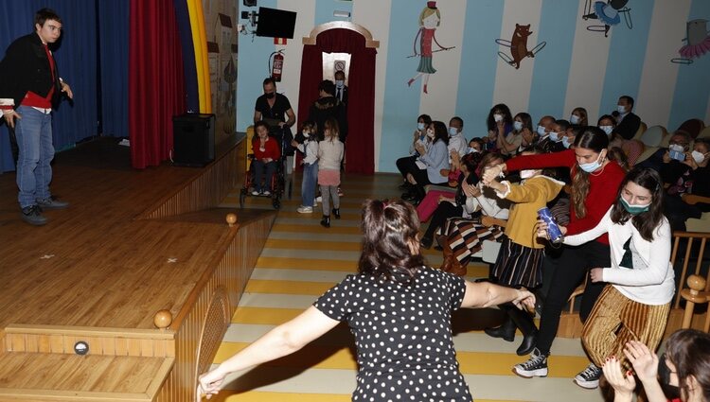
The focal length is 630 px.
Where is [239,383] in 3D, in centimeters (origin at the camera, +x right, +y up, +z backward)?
(-75, -119, -412)

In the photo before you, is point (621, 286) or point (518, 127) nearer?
point (621, 286)

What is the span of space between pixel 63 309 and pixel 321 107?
5398mm

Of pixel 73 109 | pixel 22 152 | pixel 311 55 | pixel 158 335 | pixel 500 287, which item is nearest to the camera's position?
pixel 500 287

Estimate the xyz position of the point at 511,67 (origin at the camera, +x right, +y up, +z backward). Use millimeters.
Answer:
(2762, 2353, -11172)

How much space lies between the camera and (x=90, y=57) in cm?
884

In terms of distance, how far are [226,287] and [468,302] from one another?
2798 millimetres

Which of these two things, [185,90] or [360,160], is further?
[360,160]

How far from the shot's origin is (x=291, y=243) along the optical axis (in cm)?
711

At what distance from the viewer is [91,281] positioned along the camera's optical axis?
3930 mm

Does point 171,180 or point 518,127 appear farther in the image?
point 518,127

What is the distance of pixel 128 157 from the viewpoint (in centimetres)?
830

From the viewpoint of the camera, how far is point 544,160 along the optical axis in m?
4.47

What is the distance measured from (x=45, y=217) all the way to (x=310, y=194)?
3.71 metres

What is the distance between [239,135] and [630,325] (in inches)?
324

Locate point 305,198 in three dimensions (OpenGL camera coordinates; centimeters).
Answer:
(-66, 4, -841)

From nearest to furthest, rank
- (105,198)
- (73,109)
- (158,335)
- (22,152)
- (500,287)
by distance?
(500,287) < (158,335) < (22,152) < (105,198) < (73,109)

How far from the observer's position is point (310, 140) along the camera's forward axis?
790 centimetres

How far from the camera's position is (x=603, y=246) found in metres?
3.98

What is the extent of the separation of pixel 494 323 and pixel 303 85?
6842 mm

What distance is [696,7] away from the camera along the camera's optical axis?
11086 mm

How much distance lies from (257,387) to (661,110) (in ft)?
32.8

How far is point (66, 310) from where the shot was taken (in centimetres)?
346
